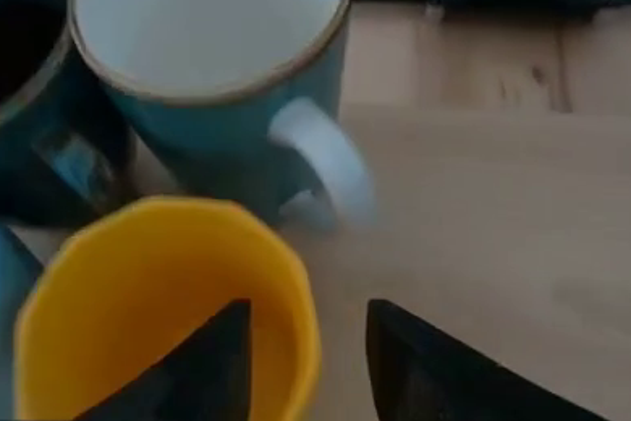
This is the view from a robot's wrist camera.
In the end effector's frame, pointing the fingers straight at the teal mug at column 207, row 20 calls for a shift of 30 mm left and 63 mm up.
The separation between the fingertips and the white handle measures 76 mm.
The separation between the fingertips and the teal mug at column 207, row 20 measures 103 mm.
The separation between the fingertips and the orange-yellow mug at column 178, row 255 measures 79 mm.
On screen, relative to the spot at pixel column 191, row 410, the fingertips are higher.
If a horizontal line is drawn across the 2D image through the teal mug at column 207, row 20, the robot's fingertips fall below it.
